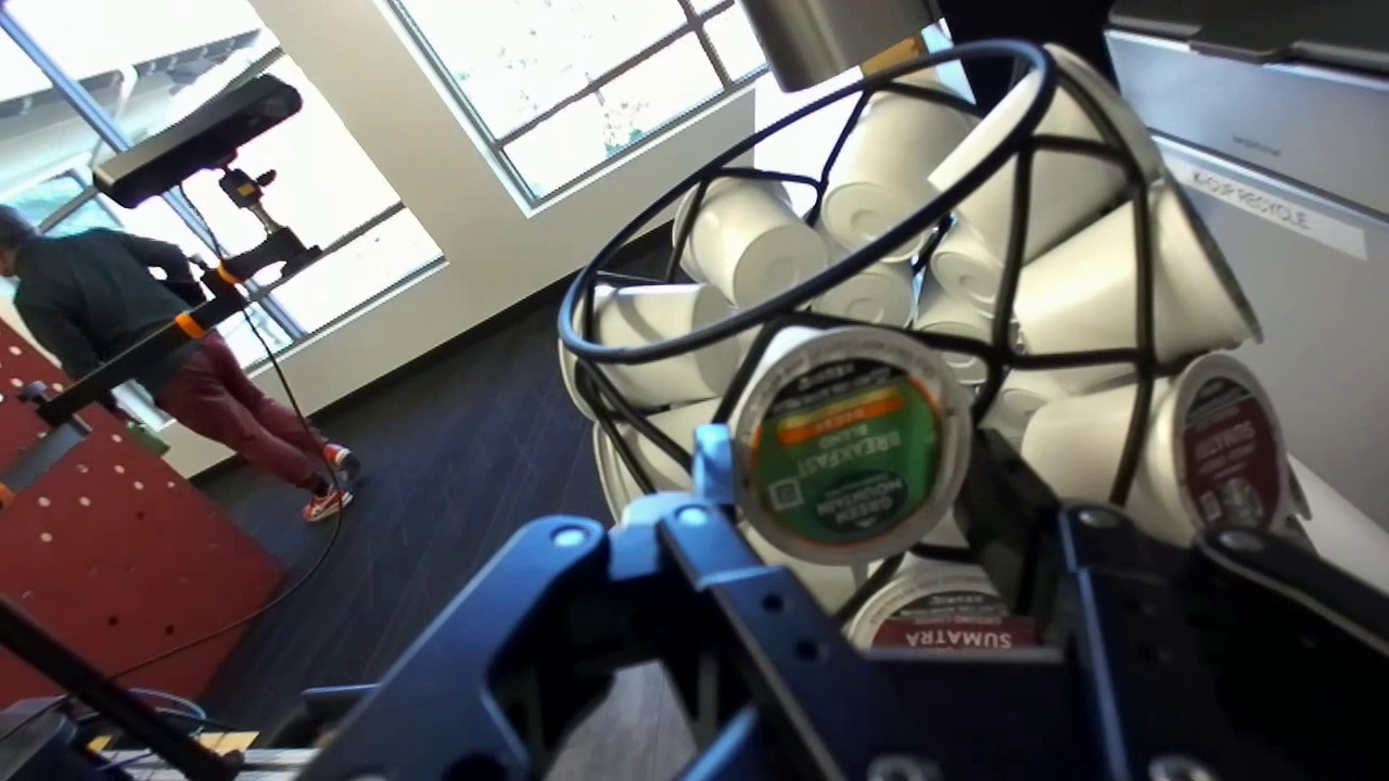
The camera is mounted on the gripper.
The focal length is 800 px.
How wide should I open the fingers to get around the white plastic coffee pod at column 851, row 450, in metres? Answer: Around 0.047 m.
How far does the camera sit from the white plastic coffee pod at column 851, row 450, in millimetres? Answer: Around 159 mm.
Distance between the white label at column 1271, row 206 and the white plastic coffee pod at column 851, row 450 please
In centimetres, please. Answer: Around 23.0 cm.
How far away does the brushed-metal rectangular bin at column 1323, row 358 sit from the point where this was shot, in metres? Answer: Around 0.303 m.
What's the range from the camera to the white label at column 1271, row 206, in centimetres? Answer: Around 28.6 cm.
